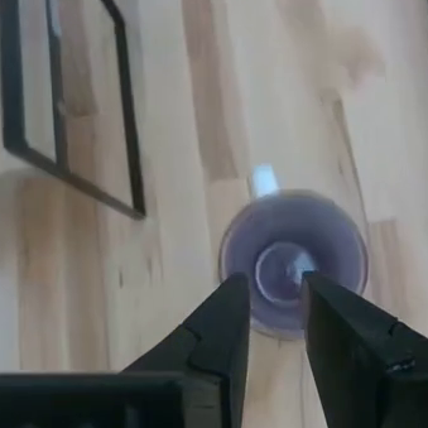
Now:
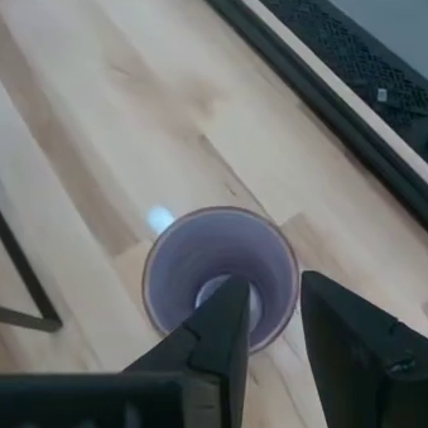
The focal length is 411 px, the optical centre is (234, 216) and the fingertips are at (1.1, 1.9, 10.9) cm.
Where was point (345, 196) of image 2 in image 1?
out of view
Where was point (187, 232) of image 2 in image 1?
[280, 206]
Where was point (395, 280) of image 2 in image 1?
out of view
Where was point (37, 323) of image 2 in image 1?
[126, 210]
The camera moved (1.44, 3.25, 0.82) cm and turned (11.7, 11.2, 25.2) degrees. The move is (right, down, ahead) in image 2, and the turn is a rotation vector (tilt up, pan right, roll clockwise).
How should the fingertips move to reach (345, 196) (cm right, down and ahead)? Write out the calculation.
Same point in image 1: out of view, so can't triangulate
Depth by eye ≈ 35.0 cm
Right of the camera = (x - centre x) * depth / focal length = (345 - 234) * 35.0 / 411 = 9.5 cm
Down from the camera = (y - centre y) * depth / focal length = (196 - 216) * 35.0 / 411 = -1.7 cm
Offset = (right, down, depth) - fingertips = (9.5, -1.7, 35.0) - (1.1, 1.9, 10.9) = (8.4, -3.6, 24.1) cm
Between the fingers? no
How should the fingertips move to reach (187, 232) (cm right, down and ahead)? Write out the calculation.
Same point in image 1: (280, 206)
Lens distortion: small
With the camera's turn undone = (280, 206) rotated by (-11.7, -11.2, -25.2) degrees = (211, 287)
Shift in y = 287 - 232 = 55 px
Pixels from centre = 287 - 216 = 71 px
Depth = (focal length * move down - pixels from centre * move ahead) / shift = (411 * 3.25 - 71 * 0.82) / 55 = (1335.75 - 58.22) / 55 = 1277.53 / 55 = 23.2 cm
Right of the camera = (x - centre x) * depth / focal length = (187 - 234) * 23.2 / 411 = -2.7 cm
Down from the camera = (y - centre y) * depth / focal length = (232 - 216) * 23.2 / 411 = 0.9 cm
Offset = (right, down, depth) - fingertips = (-2.7, 0.9, 23.2) - (1.1, 1.9, 10.9) = (-3.8, -1.0, 12.3) cm
Between the fingers? no
